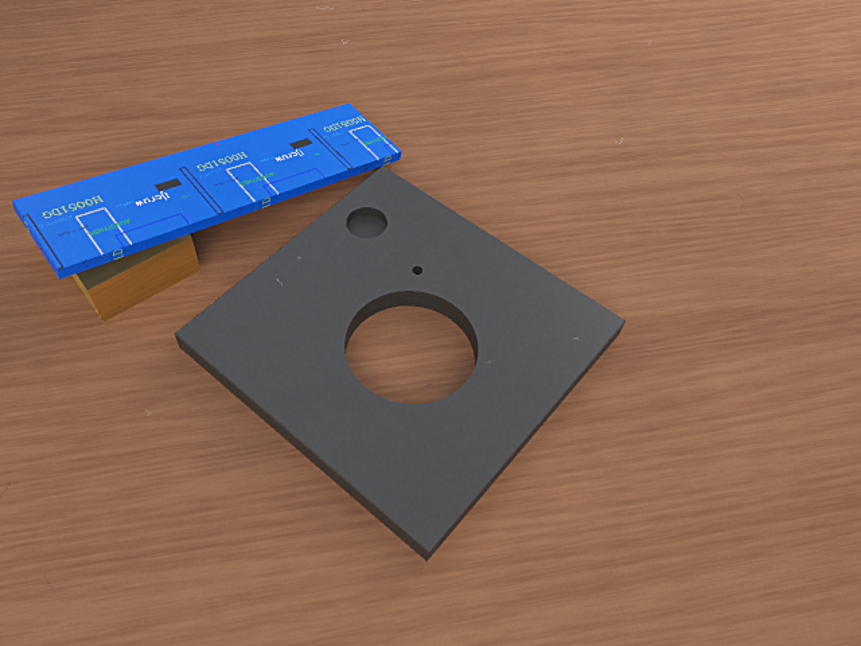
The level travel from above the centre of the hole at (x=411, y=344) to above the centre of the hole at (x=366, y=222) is 0.064 m.
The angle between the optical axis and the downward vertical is 34 degrees.
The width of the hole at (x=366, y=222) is 0.018 m.
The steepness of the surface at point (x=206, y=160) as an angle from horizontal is 11 degrees.
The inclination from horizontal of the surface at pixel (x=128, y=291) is 90 degrees.
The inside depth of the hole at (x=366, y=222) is 0.005 m.
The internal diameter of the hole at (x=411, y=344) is 0.051 m.
